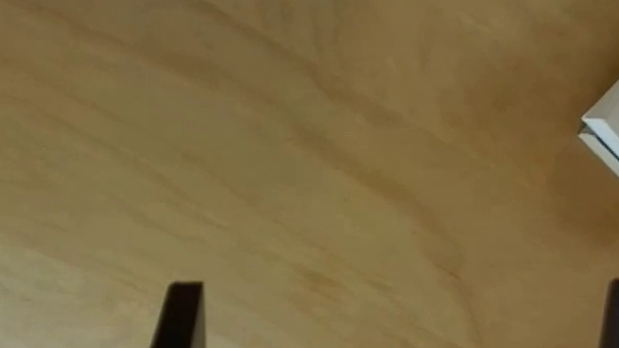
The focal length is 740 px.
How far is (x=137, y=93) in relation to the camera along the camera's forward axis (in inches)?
18.20

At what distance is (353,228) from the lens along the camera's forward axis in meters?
0.50

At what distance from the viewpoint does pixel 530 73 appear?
0.50m

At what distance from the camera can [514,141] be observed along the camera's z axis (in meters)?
0.51

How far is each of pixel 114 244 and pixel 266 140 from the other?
0.12 meters

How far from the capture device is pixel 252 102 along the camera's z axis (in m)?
0.48

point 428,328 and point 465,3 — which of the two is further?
point 428,328

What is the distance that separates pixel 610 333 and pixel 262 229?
0.34 m

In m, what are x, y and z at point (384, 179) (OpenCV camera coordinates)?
(0.049, 0.004, 0.501)

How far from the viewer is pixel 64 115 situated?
457 millimetres

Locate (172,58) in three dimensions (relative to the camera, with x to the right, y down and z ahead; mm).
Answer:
(-86, -71, 462)

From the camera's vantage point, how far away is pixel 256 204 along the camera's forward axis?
1.606 ft

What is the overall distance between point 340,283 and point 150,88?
7.18 inches

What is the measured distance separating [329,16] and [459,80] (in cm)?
9.6

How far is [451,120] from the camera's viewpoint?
500 mm

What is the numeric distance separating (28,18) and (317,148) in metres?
0.19

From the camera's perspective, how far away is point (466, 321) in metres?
0.53

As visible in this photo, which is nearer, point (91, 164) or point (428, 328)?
point (91, 164)

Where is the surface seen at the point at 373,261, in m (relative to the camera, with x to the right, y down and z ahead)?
(0.044, 0.060, 0.511)

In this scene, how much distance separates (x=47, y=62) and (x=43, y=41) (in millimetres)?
13

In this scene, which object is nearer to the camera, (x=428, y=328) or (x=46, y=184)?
(x=46, y=184)
